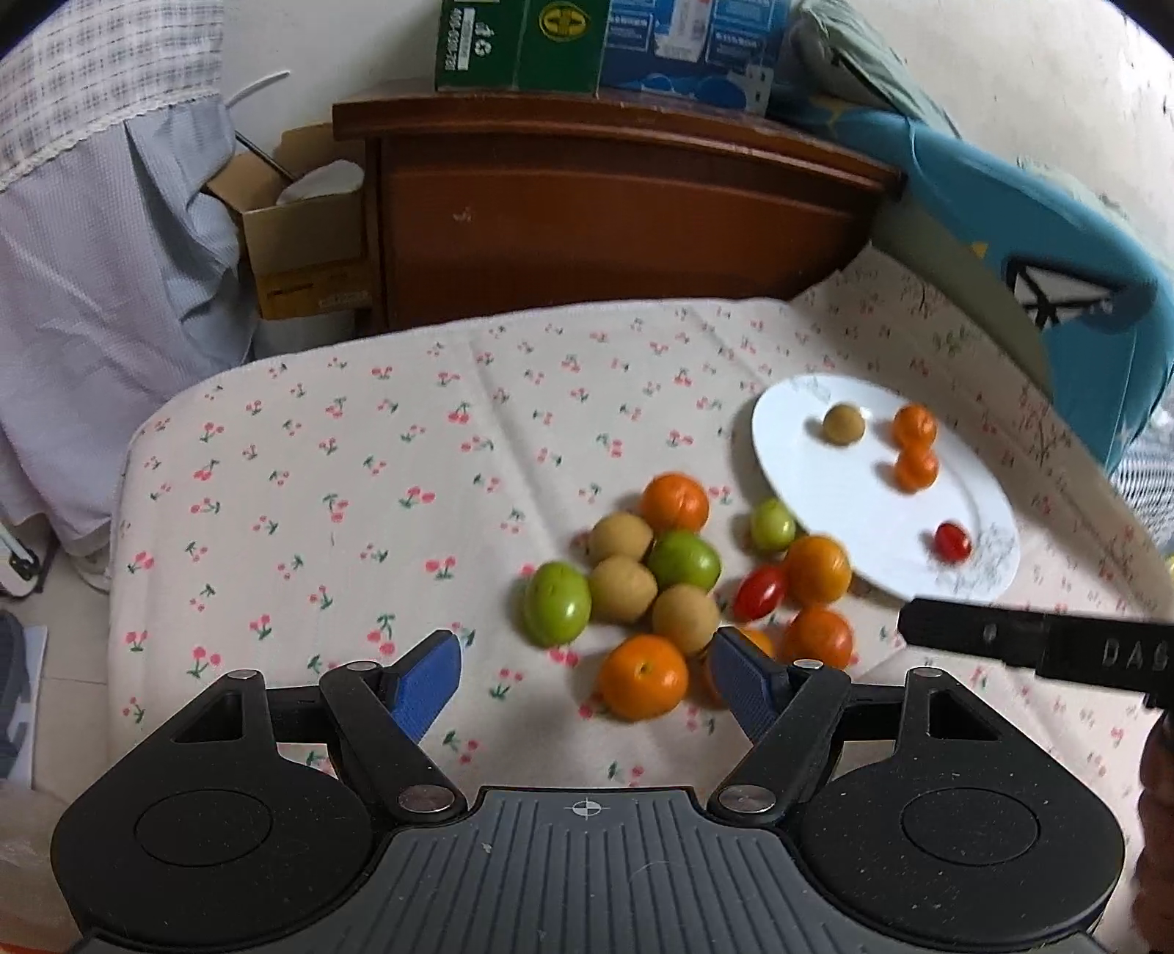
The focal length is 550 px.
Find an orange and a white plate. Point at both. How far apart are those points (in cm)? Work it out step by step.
Orange: at (642, 680), depth ≈ 19.1 cm
White plate: at (837, 492), depth ≈ 30.6 cm
Gap in the image plane ≈ 14.9 cm
Depth gap = 30.6 − 19.1 = 11.5 cm
Straight-line distance = √(gap in the image plane² + depth gap²) = √(14.9² + 11.5²) = 18.8 cm
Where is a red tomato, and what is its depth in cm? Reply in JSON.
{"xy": [764, 588], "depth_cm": 23.7}
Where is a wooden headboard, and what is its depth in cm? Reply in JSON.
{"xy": [499, 200], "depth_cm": 36.6}
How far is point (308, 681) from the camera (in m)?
0.192
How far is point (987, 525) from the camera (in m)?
0.298
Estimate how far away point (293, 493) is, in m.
0.254
